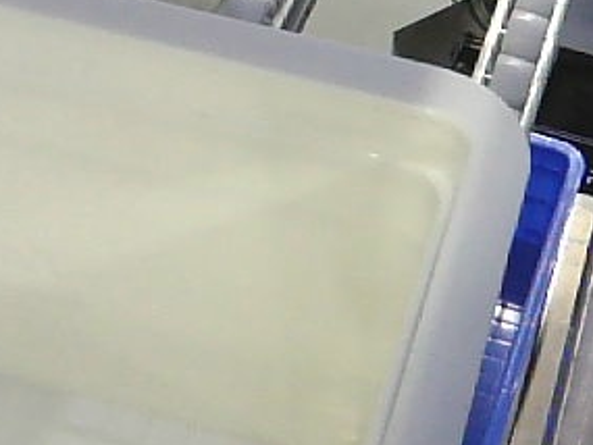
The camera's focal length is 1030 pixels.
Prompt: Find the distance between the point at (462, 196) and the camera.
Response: Maybe 9.7 in.

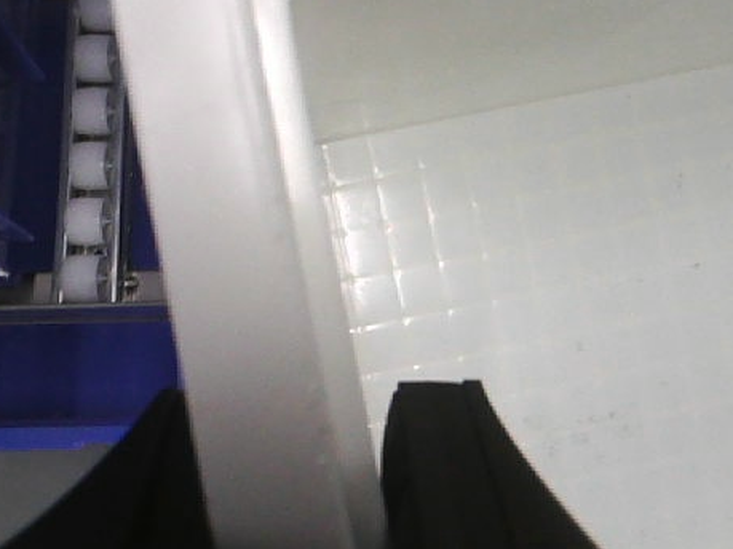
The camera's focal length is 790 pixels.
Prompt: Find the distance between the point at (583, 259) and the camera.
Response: Maybe 12.1 in.

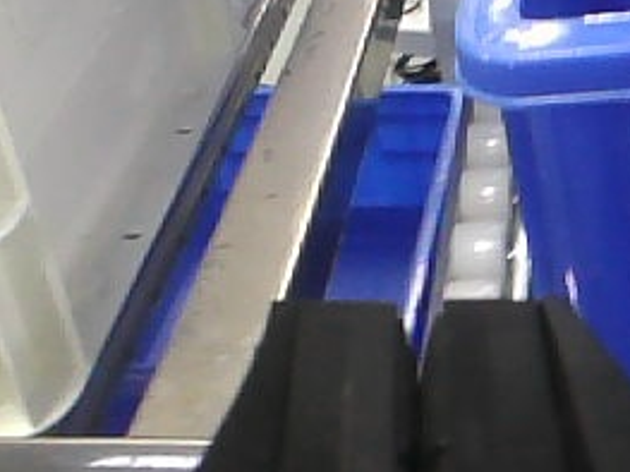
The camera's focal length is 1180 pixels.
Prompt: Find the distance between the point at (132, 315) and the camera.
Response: Maybe 18.7 in.

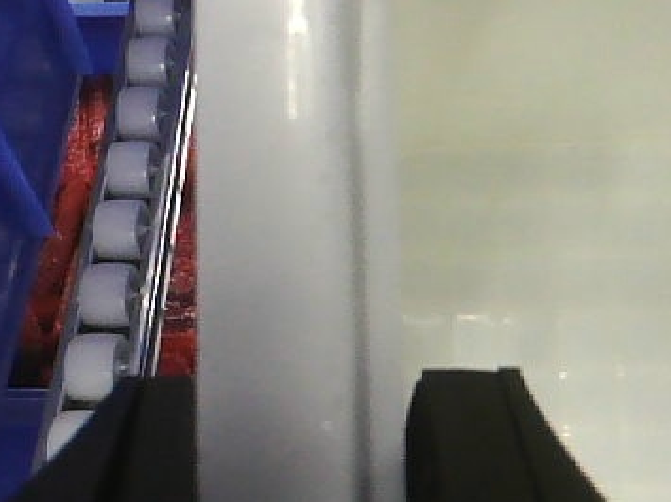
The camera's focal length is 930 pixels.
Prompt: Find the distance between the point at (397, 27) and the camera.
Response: Maybe 8.2 in.

